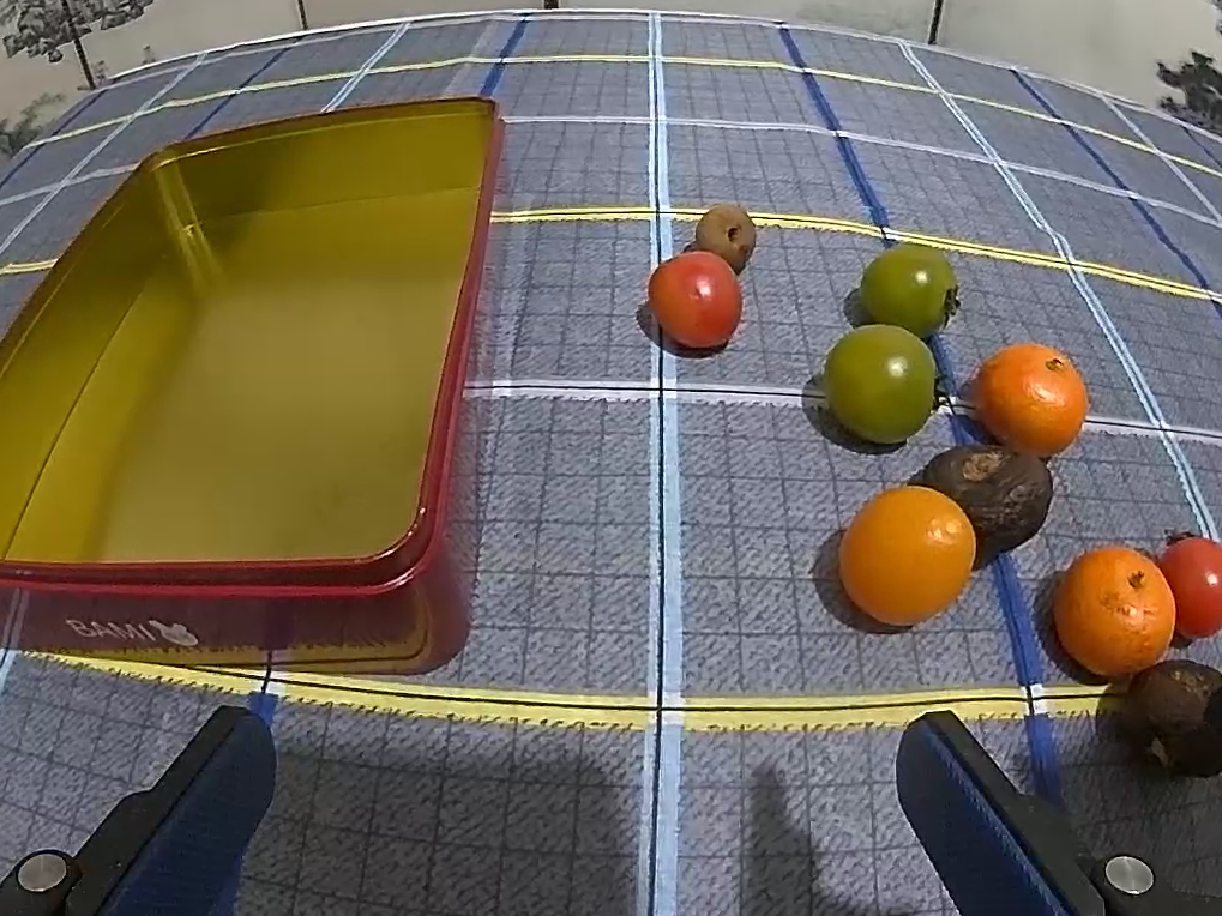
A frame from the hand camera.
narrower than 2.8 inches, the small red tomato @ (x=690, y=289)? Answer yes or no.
yes

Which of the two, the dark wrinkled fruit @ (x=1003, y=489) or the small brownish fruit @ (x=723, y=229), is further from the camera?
the small brownish fruit

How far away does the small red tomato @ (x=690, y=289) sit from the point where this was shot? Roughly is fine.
9 inches

